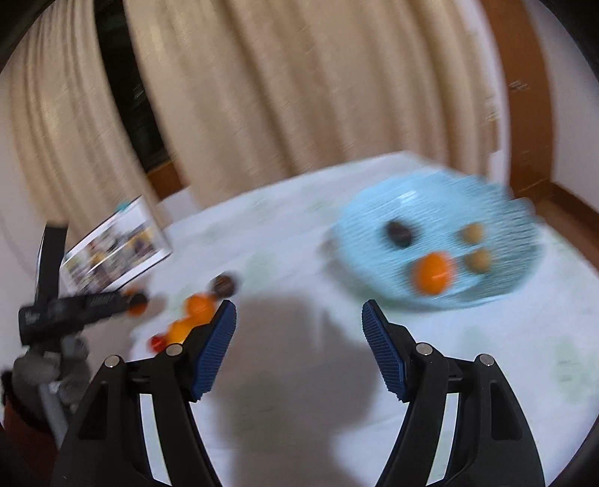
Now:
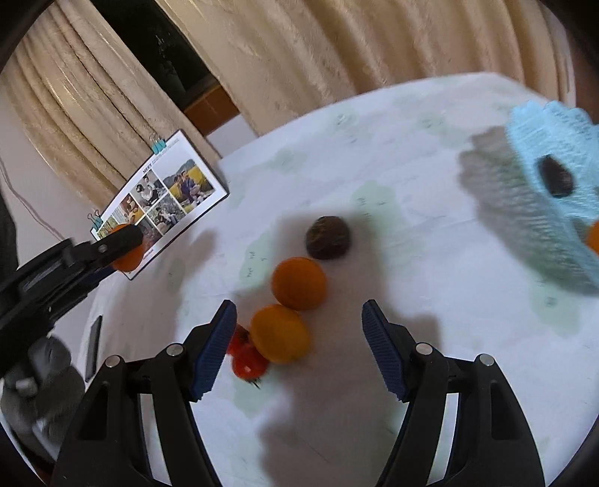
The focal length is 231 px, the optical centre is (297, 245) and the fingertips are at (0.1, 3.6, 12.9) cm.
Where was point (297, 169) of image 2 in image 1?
[218, 241]
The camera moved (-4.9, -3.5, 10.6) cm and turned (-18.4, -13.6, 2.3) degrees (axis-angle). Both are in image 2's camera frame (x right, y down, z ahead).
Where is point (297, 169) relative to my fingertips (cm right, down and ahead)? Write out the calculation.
Match in image 1: (218, 241)
Lens distortion: too large to triangulate
Depth ≈ 30.4 cm
Right of the camera ≈ 0.0 cm
Down from the camera ≈ -10.4 cm
From the fingertips = (right, down, depth) - fingertips = (0.0, -10.4, 30.4) - (0.1, 3.6, 12.9) = (-0.1, -14.0, 17.5) cm
Between the fingers? no
